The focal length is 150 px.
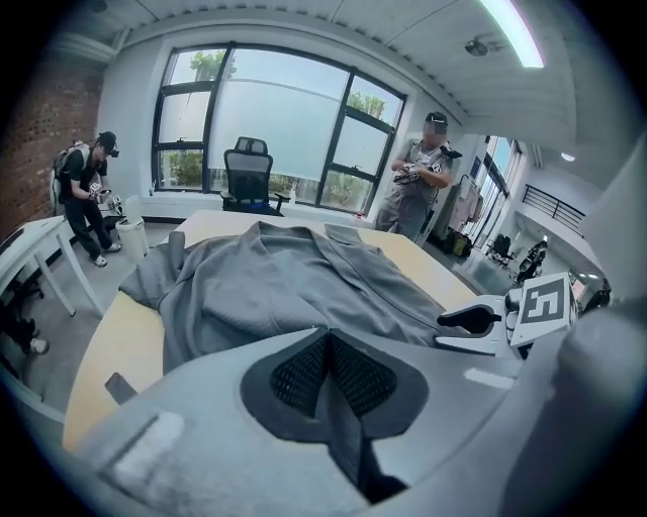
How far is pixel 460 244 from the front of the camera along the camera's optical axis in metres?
2.517

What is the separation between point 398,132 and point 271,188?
2.093 m

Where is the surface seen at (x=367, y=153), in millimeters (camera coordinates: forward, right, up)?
(2033, 633, 1536)

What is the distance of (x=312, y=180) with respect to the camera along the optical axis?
2.099 m

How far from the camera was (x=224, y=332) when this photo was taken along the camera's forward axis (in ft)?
0.524

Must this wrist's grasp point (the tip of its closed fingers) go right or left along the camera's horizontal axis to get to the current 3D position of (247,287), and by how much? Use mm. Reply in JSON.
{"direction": "left", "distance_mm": 135}

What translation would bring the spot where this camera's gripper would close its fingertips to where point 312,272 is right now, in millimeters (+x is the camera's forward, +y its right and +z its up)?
(204, -35, 17)

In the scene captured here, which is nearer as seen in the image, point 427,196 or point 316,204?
point 427,196

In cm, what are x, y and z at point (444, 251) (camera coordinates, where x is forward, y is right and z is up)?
(248.4, 226.0, 4.9)

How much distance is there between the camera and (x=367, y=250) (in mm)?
394

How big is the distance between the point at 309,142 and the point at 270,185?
2.662 feet

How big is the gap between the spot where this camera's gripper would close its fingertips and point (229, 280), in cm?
20.9

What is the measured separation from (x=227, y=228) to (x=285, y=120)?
2.043 meters

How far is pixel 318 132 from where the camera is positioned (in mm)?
1742

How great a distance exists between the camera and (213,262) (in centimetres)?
25.7

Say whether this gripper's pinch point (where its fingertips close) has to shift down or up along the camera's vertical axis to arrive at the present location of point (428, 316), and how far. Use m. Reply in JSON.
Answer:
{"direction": "down", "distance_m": 0.071}

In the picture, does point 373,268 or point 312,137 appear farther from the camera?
point 312,137

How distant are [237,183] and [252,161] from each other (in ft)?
0.928

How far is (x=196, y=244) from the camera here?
11.30 inches

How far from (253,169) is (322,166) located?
1.029 meters

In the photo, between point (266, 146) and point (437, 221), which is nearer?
point (266, 146)

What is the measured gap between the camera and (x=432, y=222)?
6.821 ft

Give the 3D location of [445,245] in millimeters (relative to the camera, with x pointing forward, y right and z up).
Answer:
(2530, 2331, 169)

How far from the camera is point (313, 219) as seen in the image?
2126 mm

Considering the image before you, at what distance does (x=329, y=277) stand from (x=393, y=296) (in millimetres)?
146

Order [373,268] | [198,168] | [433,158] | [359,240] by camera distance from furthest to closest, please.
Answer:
1. [198,168]
2. [433,158]
3. [359,240]
4. [373,268]

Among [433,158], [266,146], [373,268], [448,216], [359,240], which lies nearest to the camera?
[373,268]
